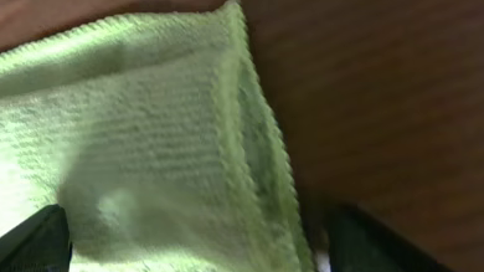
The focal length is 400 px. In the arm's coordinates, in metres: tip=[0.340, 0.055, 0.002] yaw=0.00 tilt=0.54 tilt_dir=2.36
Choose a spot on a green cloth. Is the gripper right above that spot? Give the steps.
Green cloth: pixel (108, 122)
Where the gripper would land: (194, 235)
Offset right in the image ≈ -0.022 m
Offset up in the image ≈ 0.026 m
Image right, in the arm's axes = (cos(yaw), sin(yaw)) = (cos(0.00), sin(0.00)) = (1.000, 0.000)
Image up, in the arm's axes = (-sin(yaw), cos(yaw)) = (0.000, 1.000)
Move = offset right × image right + offset up × image up = -0.022 × (1.000, 0.000) + 0.026 × (0.000, 1.000) = (-0.022, 0.026) m
Goal = tip + move = (0.340, 0.055) + (-0.022, 0.026) = (0.318, 0.081) m
Distance to move = √((-0.022)² + 0.026²) = 0.034 m
Lined up (within 0.02 m)? 0.034 ≥ 0.02, so no
